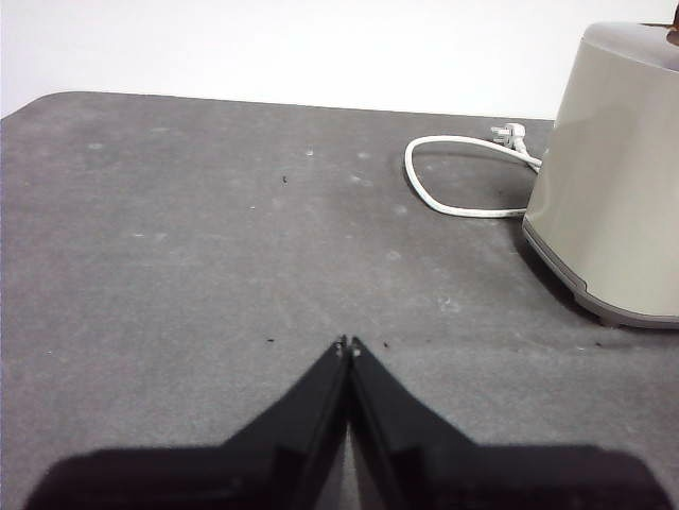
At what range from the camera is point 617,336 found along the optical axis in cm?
33.7

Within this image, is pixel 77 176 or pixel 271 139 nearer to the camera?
pixel 77 176

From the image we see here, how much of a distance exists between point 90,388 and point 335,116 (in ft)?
1.771

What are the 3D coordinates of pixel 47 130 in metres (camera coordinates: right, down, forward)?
(-0.352, -0.147, 0.568)

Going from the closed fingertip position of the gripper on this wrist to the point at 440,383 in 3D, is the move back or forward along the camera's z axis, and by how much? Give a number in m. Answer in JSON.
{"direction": "forward", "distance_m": 0.155}

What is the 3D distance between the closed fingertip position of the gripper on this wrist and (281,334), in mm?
185

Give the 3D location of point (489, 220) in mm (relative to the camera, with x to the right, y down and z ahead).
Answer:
(139, -34, 471)

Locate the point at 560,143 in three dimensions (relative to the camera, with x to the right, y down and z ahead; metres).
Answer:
(0.159, -0.083, 0.361)

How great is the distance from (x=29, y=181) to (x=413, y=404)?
49.0 cm

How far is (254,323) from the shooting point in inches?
12.49

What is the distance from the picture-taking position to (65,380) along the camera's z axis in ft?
0.870

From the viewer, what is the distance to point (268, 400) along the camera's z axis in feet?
0.872

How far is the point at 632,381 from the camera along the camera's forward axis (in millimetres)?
301

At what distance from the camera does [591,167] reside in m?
0.322

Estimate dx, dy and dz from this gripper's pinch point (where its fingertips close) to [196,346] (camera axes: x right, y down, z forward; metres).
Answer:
(-0.092, 0.029, 0.162)

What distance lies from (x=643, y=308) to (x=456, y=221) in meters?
0.183

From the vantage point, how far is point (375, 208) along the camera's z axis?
47.3 cm

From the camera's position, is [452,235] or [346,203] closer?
[452,235]

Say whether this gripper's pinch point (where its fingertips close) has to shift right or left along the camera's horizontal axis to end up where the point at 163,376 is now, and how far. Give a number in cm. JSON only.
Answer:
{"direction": "left", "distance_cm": 10.4}

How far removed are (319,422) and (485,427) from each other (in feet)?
0.671

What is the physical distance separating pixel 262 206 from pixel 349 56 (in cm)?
37.3

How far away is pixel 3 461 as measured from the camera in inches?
8.78

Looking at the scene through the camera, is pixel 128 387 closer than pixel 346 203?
Yes

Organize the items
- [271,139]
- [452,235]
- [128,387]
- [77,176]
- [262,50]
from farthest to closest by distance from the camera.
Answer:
1. [262,50]
2. [271,139]
3. [77,176]
4. [452,235]
5. [128,387]

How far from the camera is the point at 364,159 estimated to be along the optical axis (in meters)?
0.577

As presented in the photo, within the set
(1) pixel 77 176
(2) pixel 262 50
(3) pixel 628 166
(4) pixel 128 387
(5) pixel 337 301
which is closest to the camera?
(4) pixel 128 387

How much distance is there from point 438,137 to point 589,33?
26.0cm
